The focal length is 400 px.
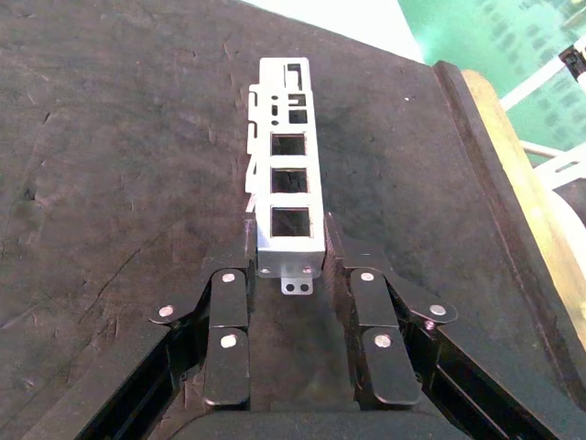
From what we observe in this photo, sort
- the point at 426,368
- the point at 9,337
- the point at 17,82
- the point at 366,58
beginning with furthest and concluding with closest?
the point at 366,58 > the point at 17,82 > the point at 9,337 > the point at 426,368

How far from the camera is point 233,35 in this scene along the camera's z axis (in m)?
0.269

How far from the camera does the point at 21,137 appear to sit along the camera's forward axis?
174 millimetres

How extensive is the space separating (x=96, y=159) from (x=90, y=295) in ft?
0.219

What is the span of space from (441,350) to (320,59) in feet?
0.829

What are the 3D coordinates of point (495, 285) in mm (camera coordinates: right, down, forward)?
(137, 45, 278)

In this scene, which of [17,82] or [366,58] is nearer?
[17,82]

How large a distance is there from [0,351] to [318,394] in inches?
5.22

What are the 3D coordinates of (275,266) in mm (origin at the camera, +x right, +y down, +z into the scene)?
(-7, 18, 152)

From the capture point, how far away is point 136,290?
0.169 metres

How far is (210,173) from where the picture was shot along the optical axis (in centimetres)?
21.2

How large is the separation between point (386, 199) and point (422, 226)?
0.030 m

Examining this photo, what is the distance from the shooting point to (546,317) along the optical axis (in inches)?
11.01

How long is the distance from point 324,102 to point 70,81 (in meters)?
0.160

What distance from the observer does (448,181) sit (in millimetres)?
304

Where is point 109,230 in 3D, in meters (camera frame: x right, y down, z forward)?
(-0.083, 0.005, 0.174)

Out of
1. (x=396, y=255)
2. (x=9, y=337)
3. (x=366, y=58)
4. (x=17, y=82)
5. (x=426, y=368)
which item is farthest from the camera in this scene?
(x=366, y=58)

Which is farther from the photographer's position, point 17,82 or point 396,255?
point 396,255

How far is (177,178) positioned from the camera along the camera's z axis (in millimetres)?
202

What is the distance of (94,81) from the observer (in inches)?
8.05

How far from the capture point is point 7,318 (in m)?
0.143

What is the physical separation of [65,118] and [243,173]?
0.305ft

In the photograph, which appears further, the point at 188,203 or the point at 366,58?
the point at 366,58
